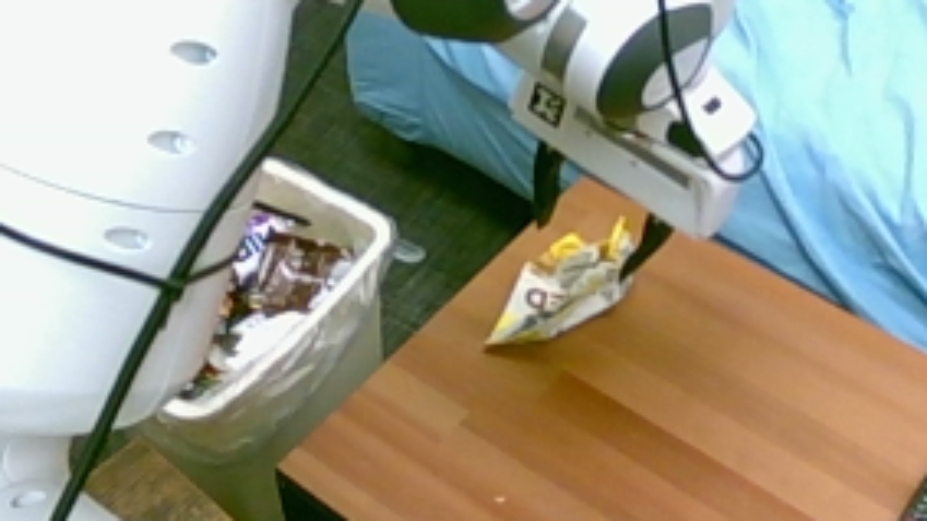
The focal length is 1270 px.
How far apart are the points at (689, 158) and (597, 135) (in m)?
0.089
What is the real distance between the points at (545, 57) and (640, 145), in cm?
17.4
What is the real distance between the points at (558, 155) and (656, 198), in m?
0.100
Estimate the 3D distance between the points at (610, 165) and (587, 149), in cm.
2.3
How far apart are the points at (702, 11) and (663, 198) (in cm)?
19.0
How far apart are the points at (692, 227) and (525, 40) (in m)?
0.231
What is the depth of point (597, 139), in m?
1.006
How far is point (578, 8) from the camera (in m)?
0.816
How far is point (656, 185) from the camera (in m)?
0.988
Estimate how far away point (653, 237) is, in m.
1.027
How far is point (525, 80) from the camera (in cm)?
102.5
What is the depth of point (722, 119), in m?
0.937
